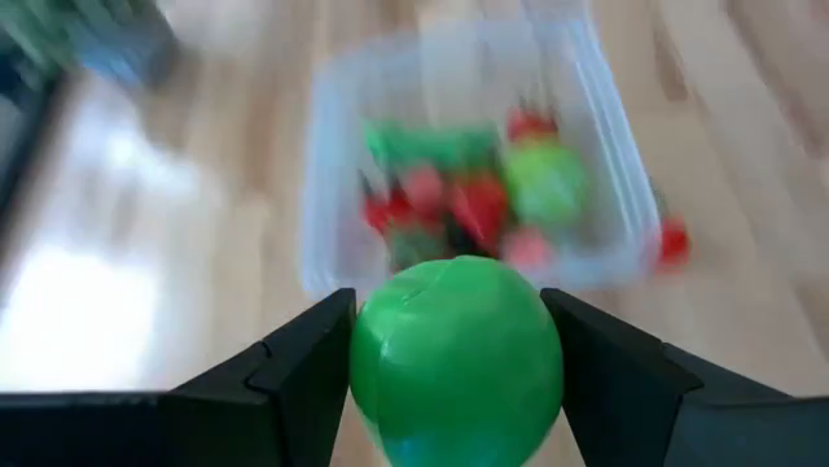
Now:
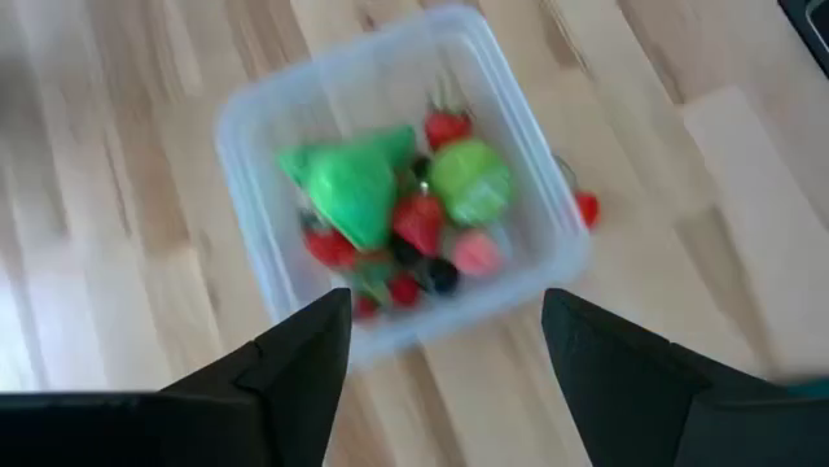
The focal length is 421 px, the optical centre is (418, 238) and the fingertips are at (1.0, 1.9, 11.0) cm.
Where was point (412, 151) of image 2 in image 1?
[493, 148]
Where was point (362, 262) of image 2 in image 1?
[407, 227]
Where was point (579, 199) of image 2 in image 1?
[667, 228]
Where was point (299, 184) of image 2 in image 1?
[375, 157]
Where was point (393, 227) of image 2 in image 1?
[449, 204]
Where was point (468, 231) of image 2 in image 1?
[529, 231]
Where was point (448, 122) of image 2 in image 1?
[531, 116]
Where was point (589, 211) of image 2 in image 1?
[675, 244]
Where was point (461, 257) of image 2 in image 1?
[515, 253]
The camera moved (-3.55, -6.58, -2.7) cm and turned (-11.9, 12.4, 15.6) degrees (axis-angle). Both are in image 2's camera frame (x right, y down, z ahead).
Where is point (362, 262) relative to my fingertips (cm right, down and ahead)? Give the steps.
Match in image 1: (407, 227)
Lens distortion: small
With the camera's turn undone = (407, 227) rotated by (11.9, -12.4, -15.6) degrees = (298, 153)
Shift in y = 153 − 262 = -109 px
Pixels from centre = 153 − 238 = -85 px
Depth = (focal length × move down − pixels from centre × move ahead) / shift = (421 × (-6.58) − (-85) × (-2.7)) / (-109) = (-2770.18 − 229.5) / (-109) = -2999.68 / (-109) = 27.5 cm
Right of the camera = (x − centre x) × depth / focal length = (362 − 418) × 27.5 / 421 = -3.7 cm
Down from the camera = (y − centre y) × depth / focal length = (262 − 238) × 27.5 / 421 = 1.6 cm
From the fingertips = (right, down, depth) − fingertips = (-3.7, 1.6, 27.5) − (1.0, 1.9, 11.0) = (-4.7, -0.3, 16.5) cm
Is that point where the fingertips would close? no
